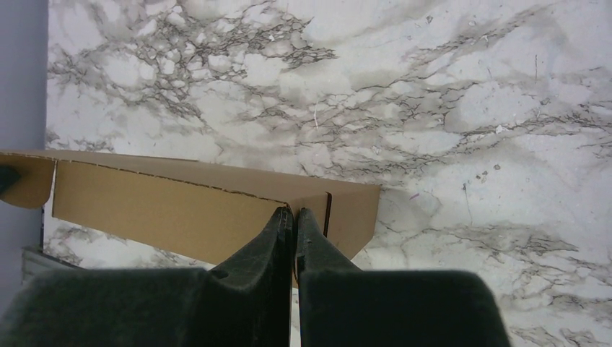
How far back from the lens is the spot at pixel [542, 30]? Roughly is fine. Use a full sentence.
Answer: Along the camera's viewing axis, the spot at pixel [542, 30] is 29 cm out.
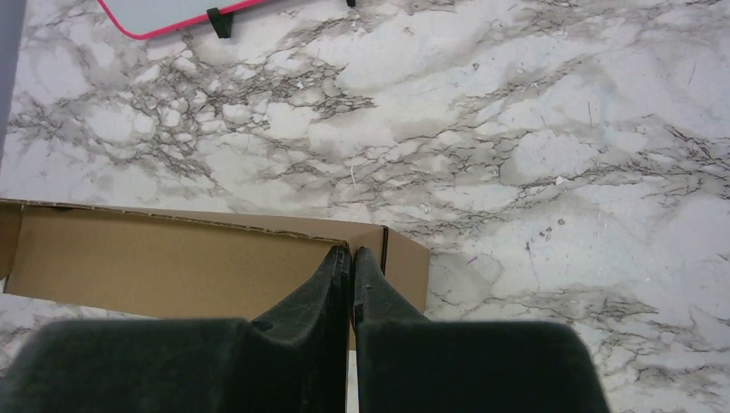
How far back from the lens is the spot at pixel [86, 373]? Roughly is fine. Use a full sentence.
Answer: Along the camera's viewing axis, the spot at pixel [86, 373] is 3 cm out.
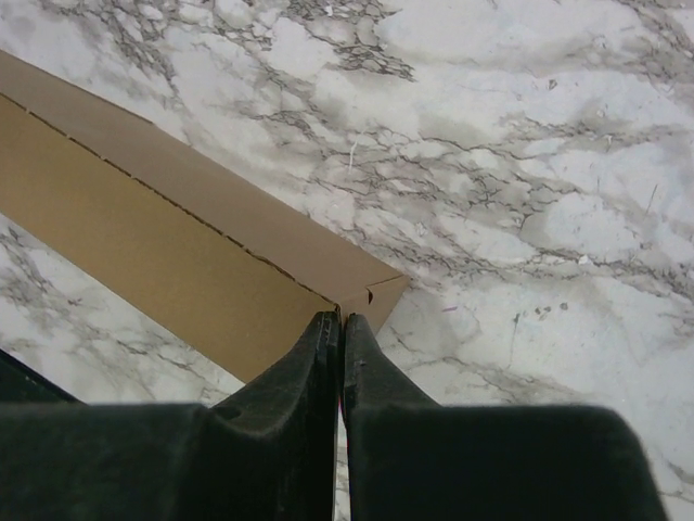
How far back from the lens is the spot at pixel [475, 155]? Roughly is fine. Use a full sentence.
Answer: Along the camera's viewing axis, the spot at pixel [475, 155] is 36 cm out.
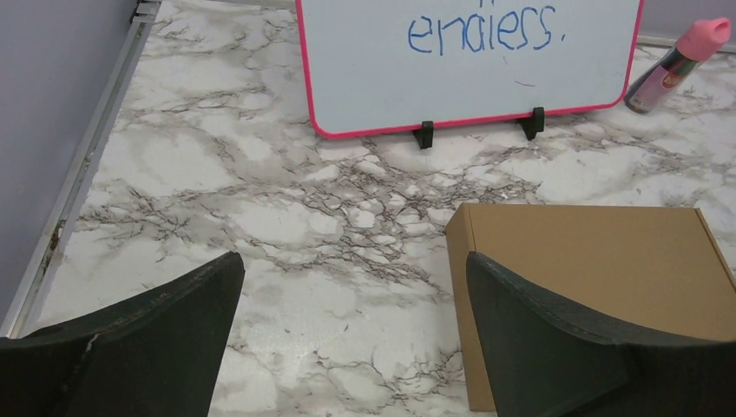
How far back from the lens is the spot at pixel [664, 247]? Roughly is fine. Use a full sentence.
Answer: Along the camera's viewing axis, the spot at pixel [664, 247] is 37 cm out.
